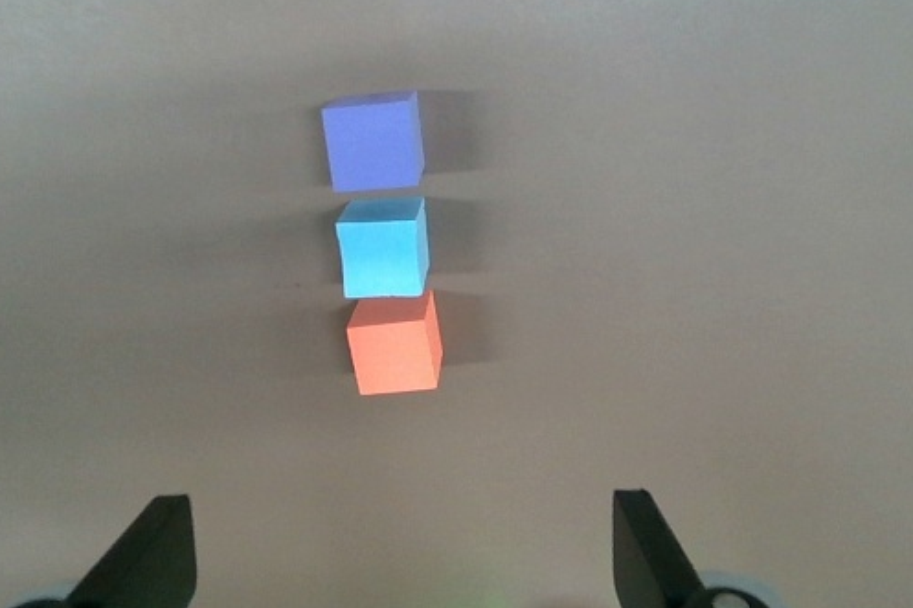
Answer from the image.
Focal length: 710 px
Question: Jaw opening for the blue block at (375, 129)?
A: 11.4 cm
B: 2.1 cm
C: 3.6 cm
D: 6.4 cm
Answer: D

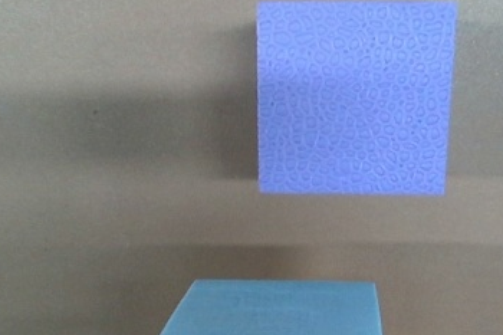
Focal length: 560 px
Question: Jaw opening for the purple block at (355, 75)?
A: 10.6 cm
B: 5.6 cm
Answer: B

